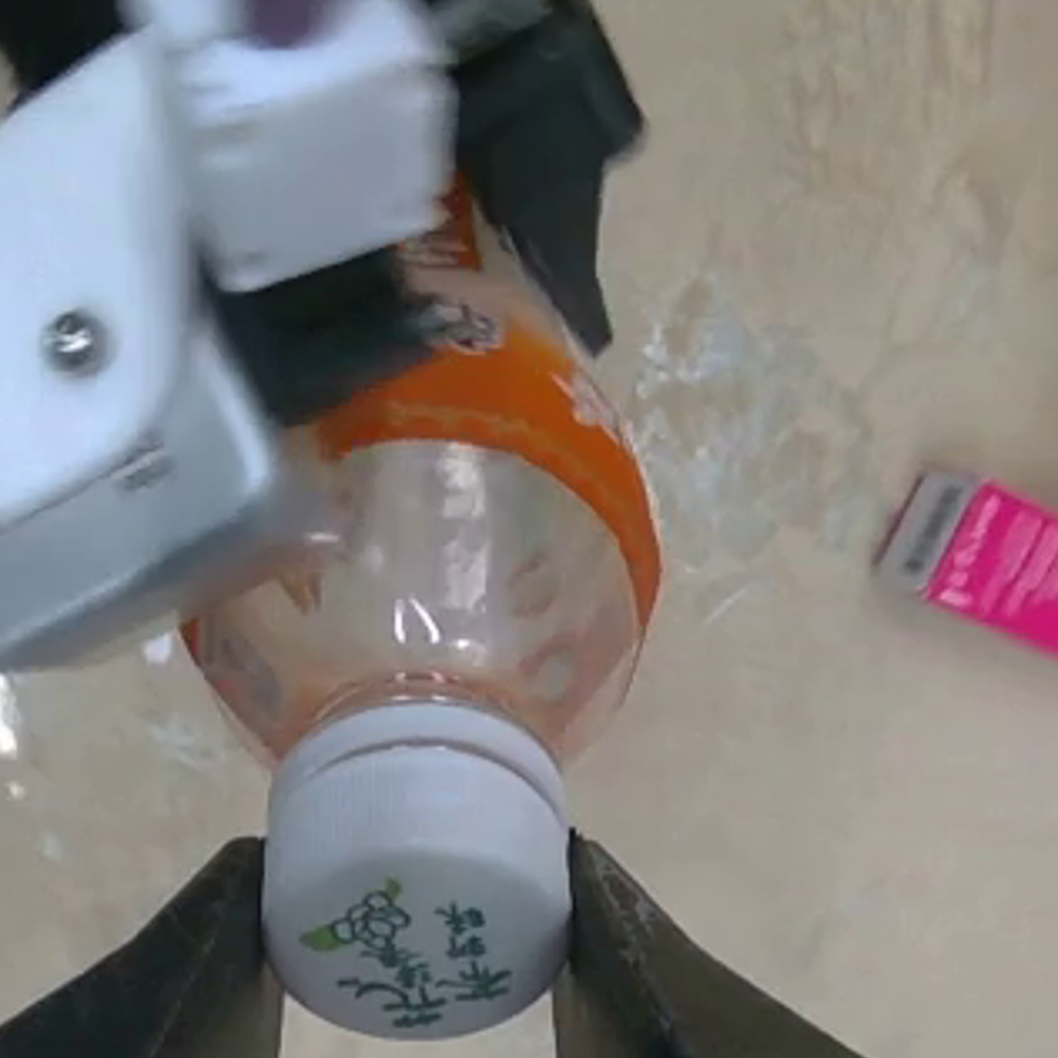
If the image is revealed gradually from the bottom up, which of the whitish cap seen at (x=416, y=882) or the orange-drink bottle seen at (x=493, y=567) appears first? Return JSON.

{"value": "the whitish cap"}

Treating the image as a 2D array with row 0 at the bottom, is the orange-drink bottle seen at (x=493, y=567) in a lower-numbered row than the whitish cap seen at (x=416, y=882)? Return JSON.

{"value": "no"}

